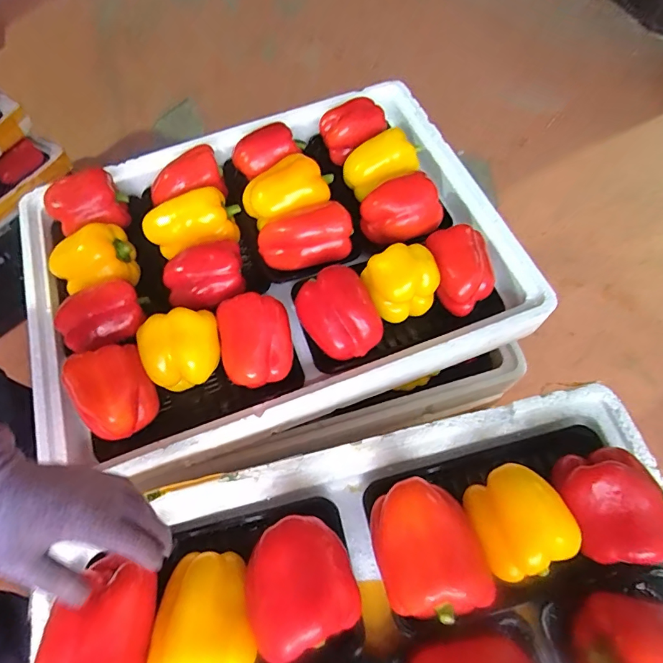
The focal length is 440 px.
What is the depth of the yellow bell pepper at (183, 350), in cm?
50.1
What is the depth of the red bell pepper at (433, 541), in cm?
38.3
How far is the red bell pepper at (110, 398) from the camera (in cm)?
48.7
